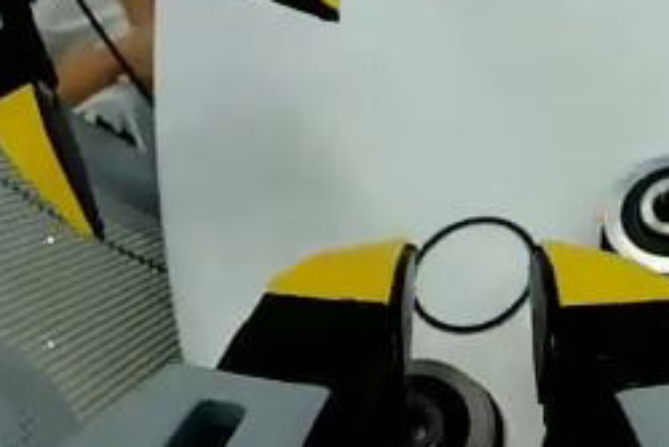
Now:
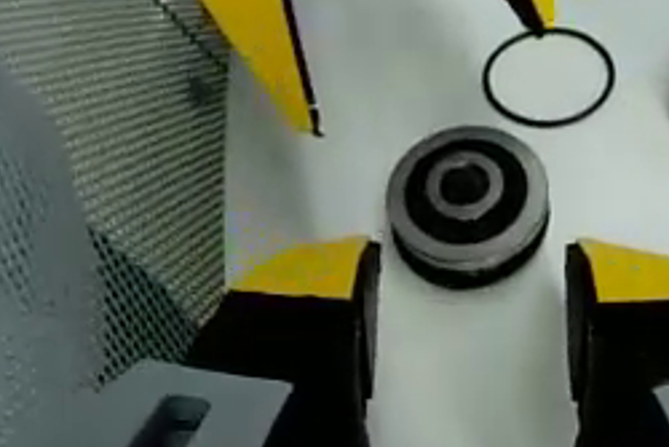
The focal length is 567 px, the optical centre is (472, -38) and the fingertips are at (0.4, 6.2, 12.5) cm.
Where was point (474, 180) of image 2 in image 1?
[419, 425]
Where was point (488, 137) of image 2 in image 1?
[427, 373]
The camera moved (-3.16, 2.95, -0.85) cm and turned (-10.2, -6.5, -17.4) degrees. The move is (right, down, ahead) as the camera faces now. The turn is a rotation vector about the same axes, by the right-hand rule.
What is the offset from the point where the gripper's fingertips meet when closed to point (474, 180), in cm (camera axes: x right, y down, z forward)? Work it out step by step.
In image 1: (419, 425)
Lens distortion: too large to triangulate
Estimated depth ≈ 13.6 cm
Right of the camera ≈ 0.1 cm
Down from the camera ≈ 5.5 cm
Offset = (right, down, depth) − fingertips = (0.1, 5.5, 13.6) − (0.4, 6.2, 12.5) = (-0.3, -0.7, 1.1) cm
Between the fingers? maybe
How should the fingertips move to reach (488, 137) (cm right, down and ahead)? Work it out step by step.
In image 1: (427, 373)
Lens distortion: too large to triangulate
Estimated depth ≈ 14.8 cm
Right of the camera = (x − centre x) × depth ÷ focal length = (488 − 472) × 14.8 ÷ 567 = 0.4 cm
Down from the camera = (y − centre y) × depth ÷ focal length = (137 − (-38)) × 14.8 ÷ 567 = 4.6 cm
Offset = (right, down, depth) − fingertips = (0.4, 4.6, 14.8) − (0.4, 6.2, 12.5) = (0.0, -1.6, 2.3) cm
Between the fingers? no
